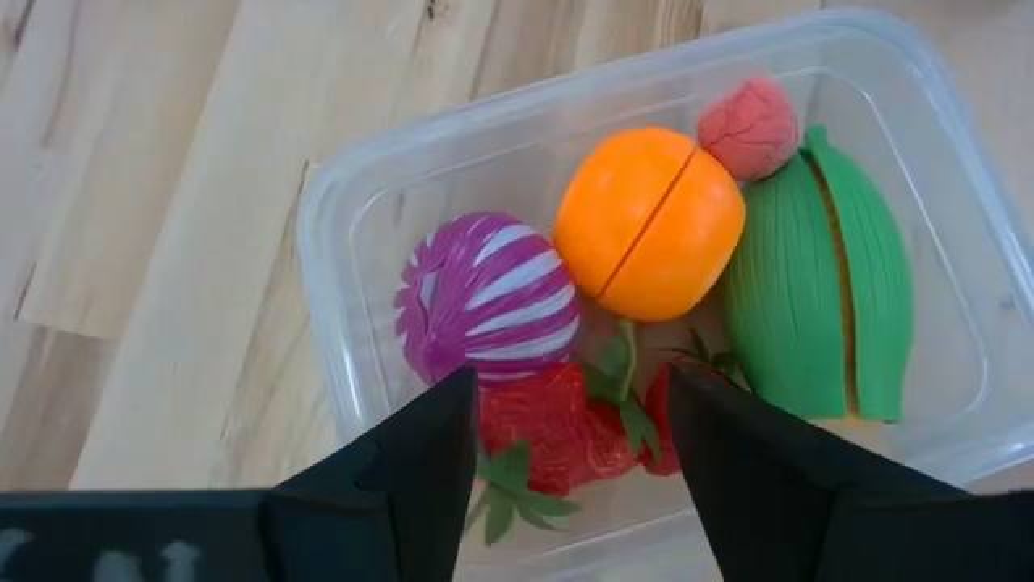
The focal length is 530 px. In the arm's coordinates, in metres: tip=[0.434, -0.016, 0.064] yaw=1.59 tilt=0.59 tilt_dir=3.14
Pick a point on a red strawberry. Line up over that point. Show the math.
Red strawberry: at (663, 468)
Where the gripper would land: (563, 393)
Error right in the picture ≈ 0.030 m
Error up in the picture ≈ -0.020 m
Picture right, in the arm's axes = (cos(yaw), sin(yaw)) = (cos(1.59), sin(1.59)) = (-0.019, 1.000)
Picture up, in the arm's axes = (-sin(yaw), cos(yaw)) = (-1.000, -0.019)
Move = error right × picture right + error up × picture up = 0.030 × (-0.019, 1.000) + (-0.020) × (-1.000, -0.019) = (0.019, 0.030) m
Goal = tip + move = (0.434, -0.016) + (0.019, 0.030) = (0.453, 0.014) m
Distance to move = √(0.019² + 0.030²) = 0.036 m
Lined up to begin with (within 0.02 m)? 0.036 ≥ 0.02, so no
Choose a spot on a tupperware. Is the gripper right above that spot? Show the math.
Tupperware: at (396, 167)
Where the gripper would land: (563, 393)
Error right in the picture ≈ -0.043 m
Error up in the picture ≈ 0.058 m
Picture right, in the arm's axes = (cos(yaw), sin(yaw)) = (cos(1.59), sin(1.59)) = (-0.019, 1.000)
Picture up, in the arm's axes = (-sin(yaw), cos(yaw)) = (-1.000, -0.019)
Move = error right × picture right + error up × picture up = -0.043 × (-0.019, 1.000) + 0.058 × (-1.000, -0.019) = (-0.057, -0.044) m
Goal = tip + move = (0.434, -0.016) + (-0.057, -0.044) = (0.377, -0.060) m
Distance to move = √((-0.057)² + (-0.044)²) = 0.072 m
Lined up (within 0.02 m)? 0.072 ≥ 0.02, so no
